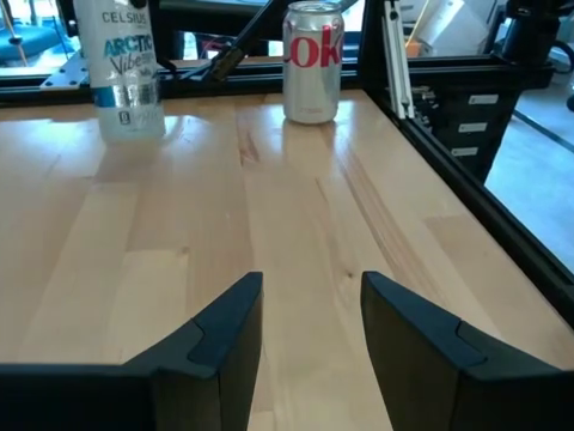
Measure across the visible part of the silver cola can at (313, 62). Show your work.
True span ≈ 6.2 cm
Opposite edges: (284, 62), (341, 62)
Apparent span = 341 - 284 = 57 px
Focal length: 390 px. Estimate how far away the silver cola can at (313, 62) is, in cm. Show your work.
Depth = focal length * true span / apparent span = 390 * 6.2 / 57 = 42.4 cm
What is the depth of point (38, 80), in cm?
52.7
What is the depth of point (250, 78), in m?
0.531
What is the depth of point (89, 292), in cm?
25.7
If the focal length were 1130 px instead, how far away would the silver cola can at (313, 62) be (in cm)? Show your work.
Depth = focal length * true span / apparent span = 1130 * 6.2 / 57 = 122.9 cm
